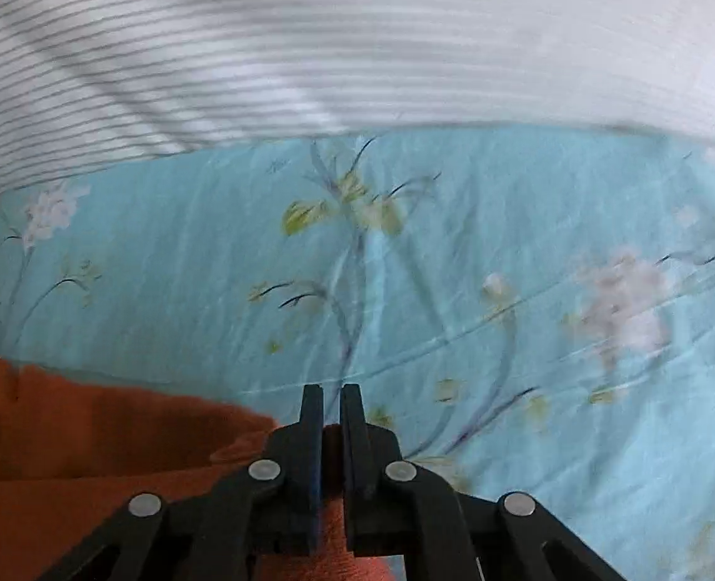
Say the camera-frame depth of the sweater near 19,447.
5.2 in.
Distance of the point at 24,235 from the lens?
Around 8.5 in.
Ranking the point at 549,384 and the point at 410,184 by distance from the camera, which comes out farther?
The point at 410,184, I'd say.
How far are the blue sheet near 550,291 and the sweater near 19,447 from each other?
Around 10.9 in.
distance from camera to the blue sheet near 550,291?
Approximately 6.4 in.
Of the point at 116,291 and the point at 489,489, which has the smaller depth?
That would be the point at 489,489.
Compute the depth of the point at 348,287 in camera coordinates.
About 6.8 in.
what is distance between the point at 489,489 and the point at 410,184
Straight line: 6.0 in.
